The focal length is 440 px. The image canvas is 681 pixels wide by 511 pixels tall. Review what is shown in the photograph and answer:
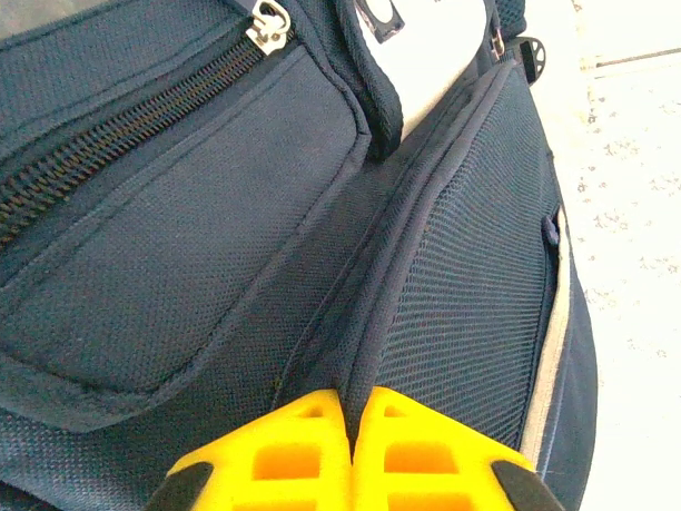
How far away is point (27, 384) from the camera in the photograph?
0.07 metres

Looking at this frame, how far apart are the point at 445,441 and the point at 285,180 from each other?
0.08 metres

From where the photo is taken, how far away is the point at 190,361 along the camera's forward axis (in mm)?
96

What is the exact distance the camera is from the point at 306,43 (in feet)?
0.44

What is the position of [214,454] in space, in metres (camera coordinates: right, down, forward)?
(-0.019, 0.030, 0.065)

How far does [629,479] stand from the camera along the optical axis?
596 mm

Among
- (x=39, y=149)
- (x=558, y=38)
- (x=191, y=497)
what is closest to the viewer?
(x=191, y=497)

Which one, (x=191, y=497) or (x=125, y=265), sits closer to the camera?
(x=191, y=497)

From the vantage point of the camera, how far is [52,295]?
78 millimetres

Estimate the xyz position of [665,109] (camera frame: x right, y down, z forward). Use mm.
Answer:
(482, -216, 644)

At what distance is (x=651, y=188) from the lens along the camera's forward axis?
63.9cm

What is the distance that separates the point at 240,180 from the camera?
0.11 m

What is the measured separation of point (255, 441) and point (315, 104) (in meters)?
0.10

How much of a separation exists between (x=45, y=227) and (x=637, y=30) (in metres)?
0.79

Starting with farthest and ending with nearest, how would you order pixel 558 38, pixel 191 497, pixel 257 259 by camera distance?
pixel 558 38
pixel 257 259
pixel 191 497

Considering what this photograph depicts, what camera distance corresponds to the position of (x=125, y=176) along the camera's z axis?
0.300ft

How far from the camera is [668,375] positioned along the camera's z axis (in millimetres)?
589

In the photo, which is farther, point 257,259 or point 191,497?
point 257,259

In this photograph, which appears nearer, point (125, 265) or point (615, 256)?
point (125, 265)

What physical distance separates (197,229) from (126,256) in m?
0.02

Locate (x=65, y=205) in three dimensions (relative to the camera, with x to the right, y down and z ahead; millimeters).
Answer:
(-53, -10, 83)

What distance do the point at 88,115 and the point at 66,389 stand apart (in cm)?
5.4
